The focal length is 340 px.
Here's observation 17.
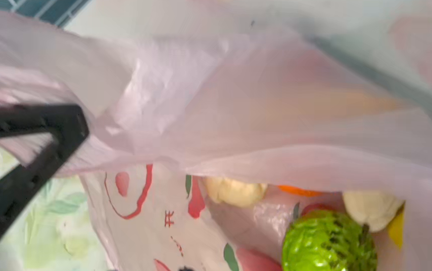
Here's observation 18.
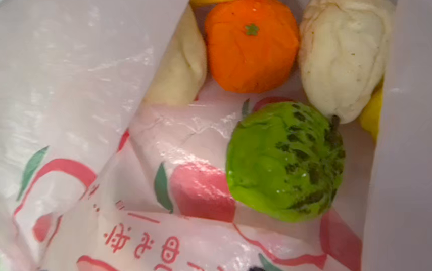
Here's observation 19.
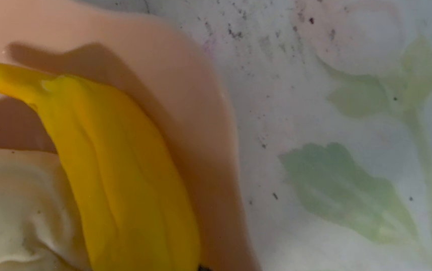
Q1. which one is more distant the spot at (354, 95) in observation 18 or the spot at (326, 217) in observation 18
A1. The spot at (326, 217) in observation 18.

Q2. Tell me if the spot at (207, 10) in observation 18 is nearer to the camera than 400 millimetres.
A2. Yes.

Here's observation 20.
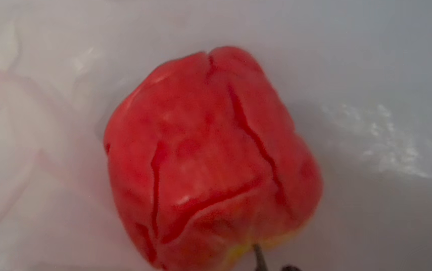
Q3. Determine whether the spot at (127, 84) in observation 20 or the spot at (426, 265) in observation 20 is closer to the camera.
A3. The spot at (426, 265) in observation 20.

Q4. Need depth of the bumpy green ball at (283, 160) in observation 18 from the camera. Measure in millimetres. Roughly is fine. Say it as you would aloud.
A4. Two hundred eleven millimetres.

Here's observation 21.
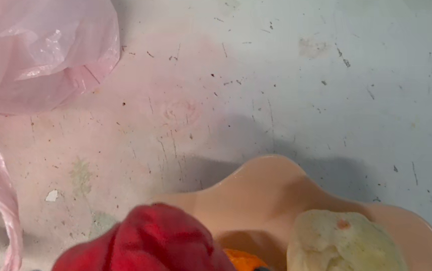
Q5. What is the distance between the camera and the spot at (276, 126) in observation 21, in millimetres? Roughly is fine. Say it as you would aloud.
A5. Three hundred forty-seven millimetres.

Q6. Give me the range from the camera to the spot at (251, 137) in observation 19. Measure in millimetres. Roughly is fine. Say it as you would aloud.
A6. One hundred fifty-four millimetres.

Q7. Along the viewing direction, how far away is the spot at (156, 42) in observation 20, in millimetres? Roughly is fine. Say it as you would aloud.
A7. One hundred eighty-five millimetres.

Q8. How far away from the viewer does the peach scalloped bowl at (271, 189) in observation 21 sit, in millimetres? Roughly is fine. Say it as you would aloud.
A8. Two hundred seventy-two millimetres.

